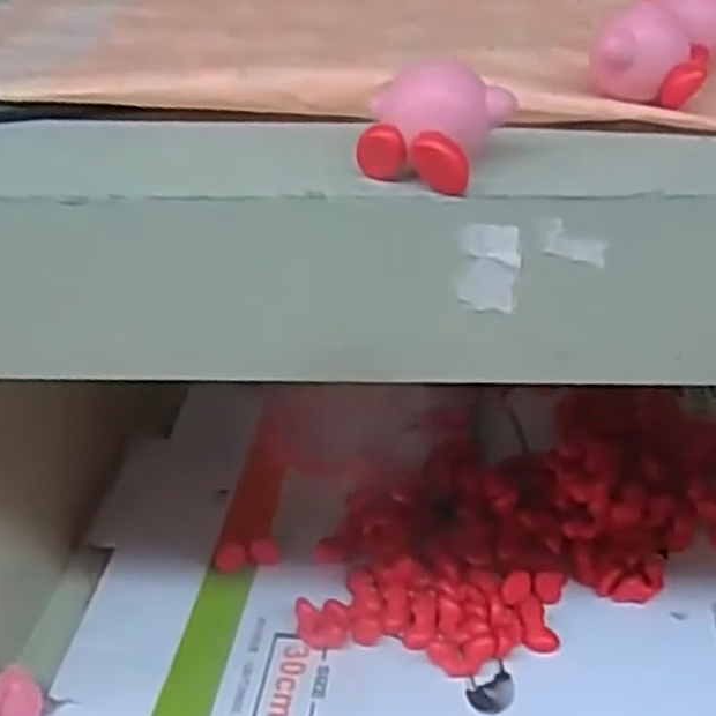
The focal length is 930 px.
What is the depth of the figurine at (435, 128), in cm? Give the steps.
Opposite edges: (455, 62), (387, 181)
Real span ≈ 3.5 cm
Span in the image = √((455 - 387)² + (181 - 62)²) = 137 px
Distance from the camera = focal length × real span / span in the image = 930 × 3.5 / 137 = 23.8 cm
